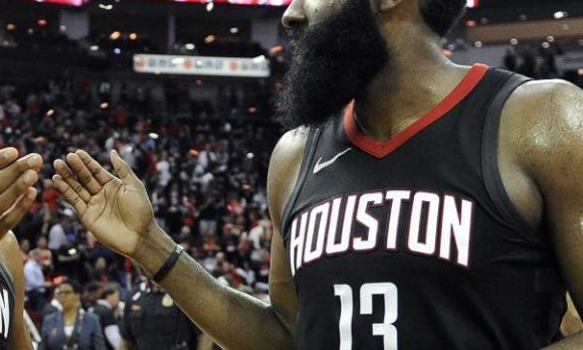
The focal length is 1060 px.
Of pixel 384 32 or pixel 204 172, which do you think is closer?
pixel 384 32

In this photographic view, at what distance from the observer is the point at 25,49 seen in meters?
33.9

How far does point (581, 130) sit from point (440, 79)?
39 centimetres

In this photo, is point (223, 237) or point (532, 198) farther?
point (223, 237)

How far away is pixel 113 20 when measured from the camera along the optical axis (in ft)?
130

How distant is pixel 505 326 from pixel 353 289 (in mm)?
306

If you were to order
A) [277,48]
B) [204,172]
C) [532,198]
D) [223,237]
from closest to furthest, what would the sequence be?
1. [532,198]
2. [223,237]
3. [204,172]
4. [277,48]

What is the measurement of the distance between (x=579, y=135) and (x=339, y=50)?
563mm

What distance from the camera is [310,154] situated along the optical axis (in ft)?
8.36

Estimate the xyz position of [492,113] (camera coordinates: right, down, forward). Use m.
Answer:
(0.42, -0.13, 2.24)

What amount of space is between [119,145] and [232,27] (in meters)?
17.0

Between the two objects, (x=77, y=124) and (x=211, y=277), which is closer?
(x=211, y=277)

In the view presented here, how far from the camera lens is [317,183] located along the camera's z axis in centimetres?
241

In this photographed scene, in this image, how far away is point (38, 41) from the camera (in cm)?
3487

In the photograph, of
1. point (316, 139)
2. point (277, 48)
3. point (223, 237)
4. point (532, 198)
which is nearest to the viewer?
point (532, 198)

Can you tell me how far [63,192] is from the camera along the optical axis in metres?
2.68

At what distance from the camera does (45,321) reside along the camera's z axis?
10.5 meters

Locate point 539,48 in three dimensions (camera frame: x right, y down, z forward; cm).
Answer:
(815, -416, 3554)

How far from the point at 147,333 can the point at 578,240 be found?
7709 mm

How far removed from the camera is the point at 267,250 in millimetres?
18277

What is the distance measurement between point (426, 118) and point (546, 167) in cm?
31

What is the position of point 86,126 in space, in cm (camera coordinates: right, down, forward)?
(-534, -127, 2744)

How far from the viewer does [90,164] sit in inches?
107
